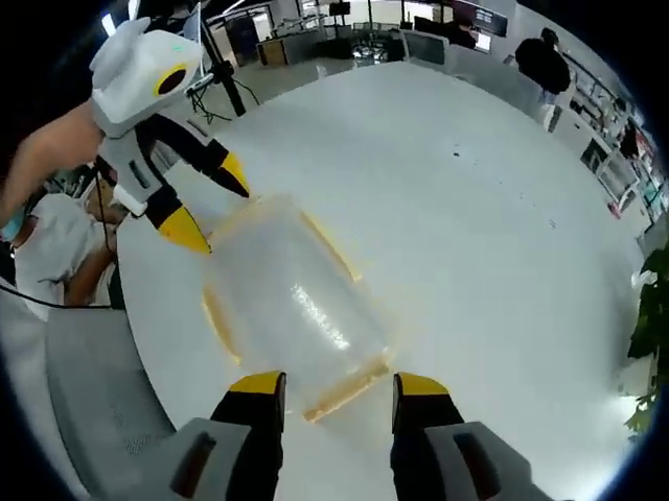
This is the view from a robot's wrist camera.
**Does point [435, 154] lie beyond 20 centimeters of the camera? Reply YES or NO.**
YES

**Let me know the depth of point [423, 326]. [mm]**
199 millimeters

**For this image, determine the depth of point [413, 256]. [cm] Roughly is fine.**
23 centimeters

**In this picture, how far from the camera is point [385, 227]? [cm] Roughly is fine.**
25 centimeters

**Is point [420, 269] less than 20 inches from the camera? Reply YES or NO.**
YES

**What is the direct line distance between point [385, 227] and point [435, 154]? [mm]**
176 millimeters

